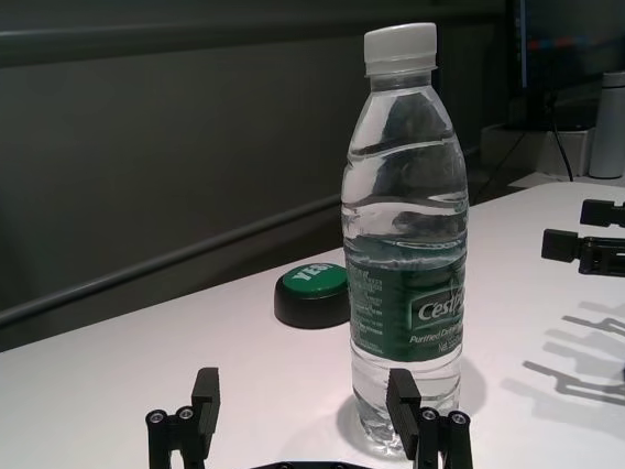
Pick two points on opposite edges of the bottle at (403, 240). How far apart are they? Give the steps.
True size ≈ 6.1 cm
Edge pixels: (343, 240), (467, 240)
Size in the image = 467 - 343 = 124 px
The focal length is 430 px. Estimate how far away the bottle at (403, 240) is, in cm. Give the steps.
Depth = focal length · true size / size in the image = 430 · 6.1 / 124 = 21.2 cm
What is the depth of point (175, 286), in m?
0.999
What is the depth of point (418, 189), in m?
0.197
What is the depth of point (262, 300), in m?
0.471
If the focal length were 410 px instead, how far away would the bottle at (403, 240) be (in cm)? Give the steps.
Depth = focal length · true size / size in the image = 410 · 6.1 / 124 = 20.2 cm
